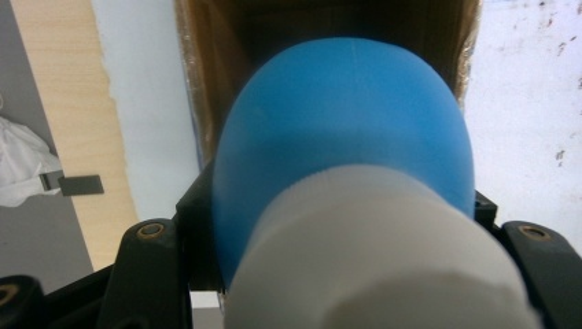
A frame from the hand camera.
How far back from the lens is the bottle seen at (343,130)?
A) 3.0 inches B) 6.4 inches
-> A
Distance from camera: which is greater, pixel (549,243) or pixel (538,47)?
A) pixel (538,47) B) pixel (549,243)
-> A
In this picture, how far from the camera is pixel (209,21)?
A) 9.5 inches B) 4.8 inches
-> B
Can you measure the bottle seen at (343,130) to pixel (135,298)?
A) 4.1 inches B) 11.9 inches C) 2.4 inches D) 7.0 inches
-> C
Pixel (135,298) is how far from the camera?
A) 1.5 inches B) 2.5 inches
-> B
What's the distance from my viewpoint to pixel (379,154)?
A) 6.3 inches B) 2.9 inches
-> B
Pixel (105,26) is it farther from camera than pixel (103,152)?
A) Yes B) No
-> B
